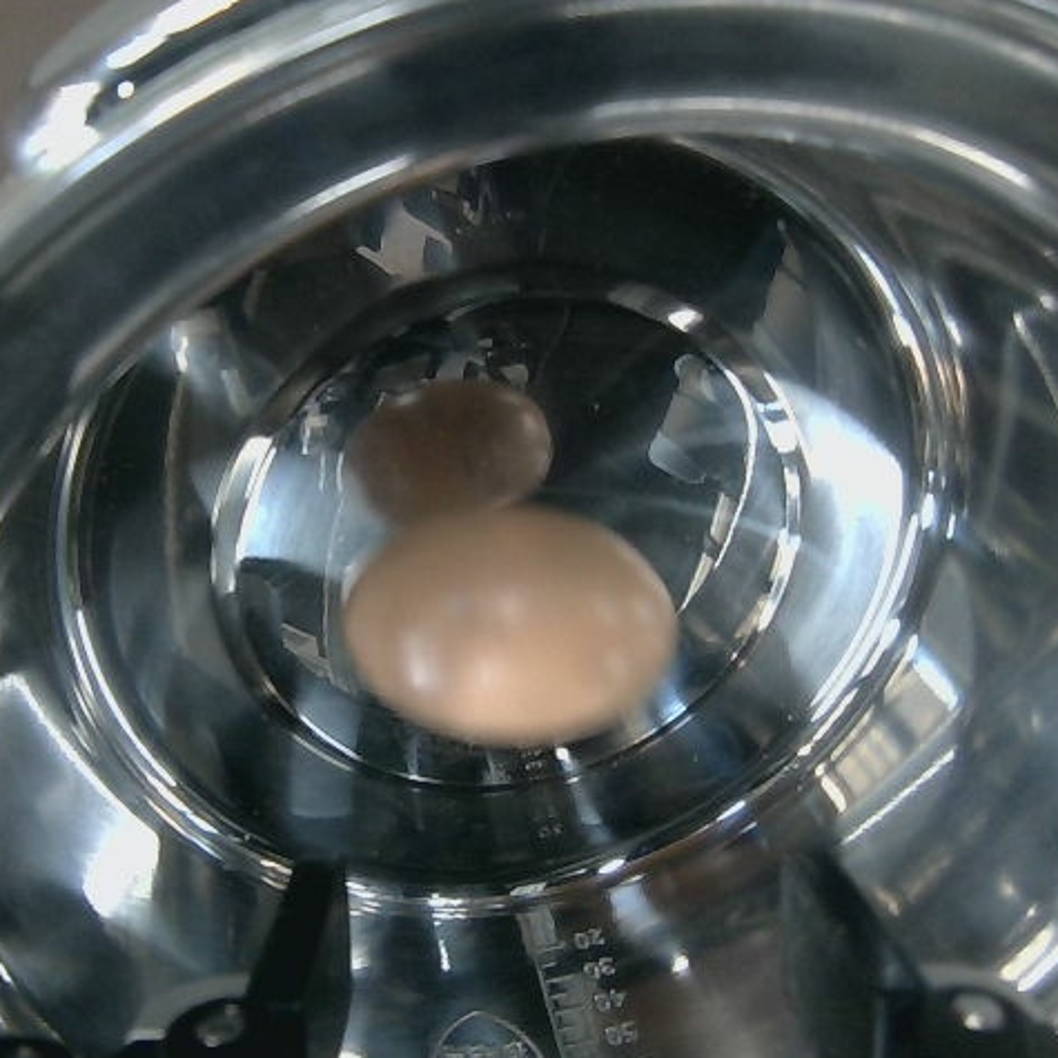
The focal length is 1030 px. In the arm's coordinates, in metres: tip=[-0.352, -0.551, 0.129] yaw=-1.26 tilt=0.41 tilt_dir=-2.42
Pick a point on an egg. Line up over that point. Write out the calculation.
Egg: pixel (515, 624)
Going straight down, the gripper lands at: (495, 696)
Offset right in the picture ≈ 0.007 m
Offset up in the picture ≈ 0.011 m
Picture right, in the arm's axes = (cos(yaw), sin(yaw)) = (cos(-1.26), sin(-1.26)) = (0.306, -0.952)
Picture up, in the arm's axes = (-sin(yaw), cos(yaw)) = (0.952, 0.306)
Move = offset right × picture right + offset up × picture up = 0.007 × (0.306, -0.952) + 0.011 × (0.952, 0.306) = (0.013, -0.003) m
Goal = tip + move = (-0.352, -0.551) + (0.013, -0.003) = (-0.339, -0.554) m
Distance to move = √(0.013² + (-0.003)²) = 0.013 m
Lined up already (within 0.02 m)? 0.013 < 0.02, so yes
